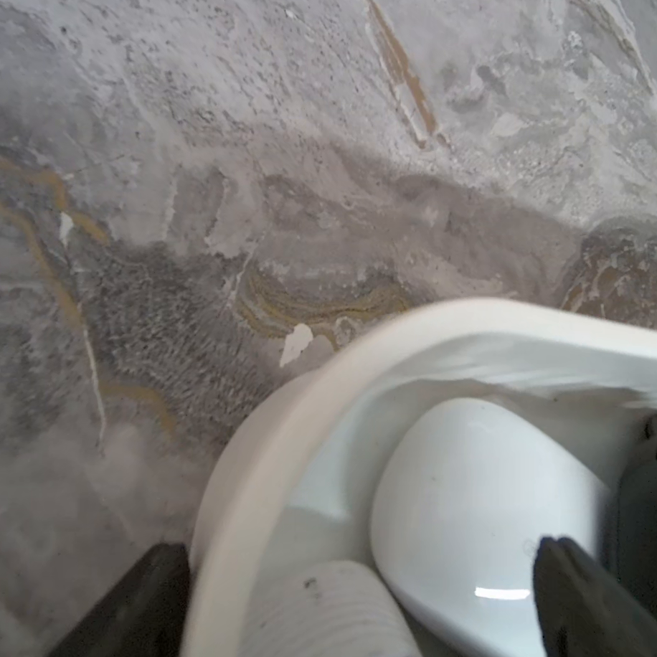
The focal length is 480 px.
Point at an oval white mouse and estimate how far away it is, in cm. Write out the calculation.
Position in the image: (483, 487)
Endpoints: (435, 634), (557, 442)
Size in pixels = √((557 − 435)² + (634 − 442)²) = 227 px
Physical size ≈ 5.8 cm
Depth = focal length × physical size / size in pixels = 480 × 5.8 / 227 = 12.3 cm
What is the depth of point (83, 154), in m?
0.12
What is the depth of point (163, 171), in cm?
12.3
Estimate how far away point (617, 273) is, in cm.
20.3
